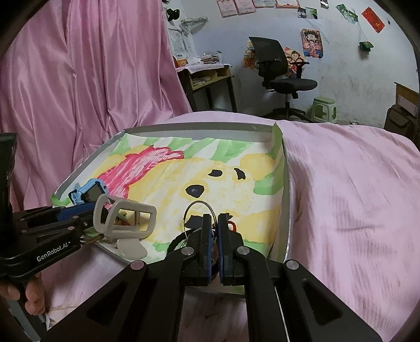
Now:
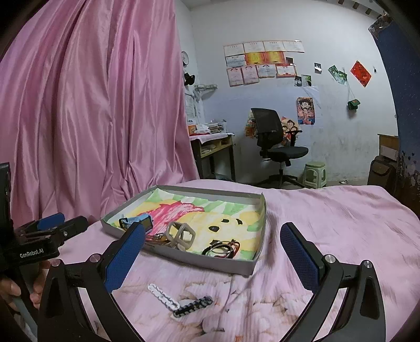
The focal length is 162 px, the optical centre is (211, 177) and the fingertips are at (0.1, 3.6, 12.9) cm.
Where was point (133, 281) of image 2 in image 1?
[75, 299]
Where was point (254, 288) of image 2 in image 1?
out of view
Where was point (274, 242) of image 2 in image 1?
[307, 220]
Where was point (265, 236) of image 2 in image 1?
[290, 208]
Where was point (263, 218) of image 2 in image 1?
[283, 168]
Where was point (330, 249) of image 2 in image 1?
[386, 236]
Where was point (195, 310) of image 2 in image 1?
out of view
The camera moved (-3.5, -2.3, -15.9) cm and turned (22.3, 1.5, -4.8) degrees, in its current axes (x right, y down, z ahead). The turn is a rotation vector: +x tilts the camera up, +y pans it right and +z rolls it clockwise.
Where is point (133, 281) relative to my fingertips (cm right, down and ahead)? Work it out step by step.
Match in image 1: (75, 299)
Lens distortion: too large to triangulate
Estimated depth ≈ 18.8 cm
Right of the camera ≈ -11.9 cm
Down from the camera ≈ 15.9 cm
Offset = (right, down, depth) - fingertips = (-11.9, 15.9, 18.8) - (0.1, 3.6, 12.9) = (-12.0, 12.3, 5.9) cm
Would closing now pinch that exact spot? no
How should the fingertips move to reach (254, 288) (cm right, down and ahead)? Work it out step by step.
Match in image 1: out of view, so can't triangulate
Estimated depth ≈ 17.0 cm
Right of the camera ≈ 5.7 cm
Down from the camera ≈ 14.5 cm
Offset = (right, down, depth) - fingertips = (5.7, 14.5, 17.0) - (0.1, 3.6, 12.9) = (5.6, 10.9, 4.1) cm
Would closing now pinch that exact spot? no
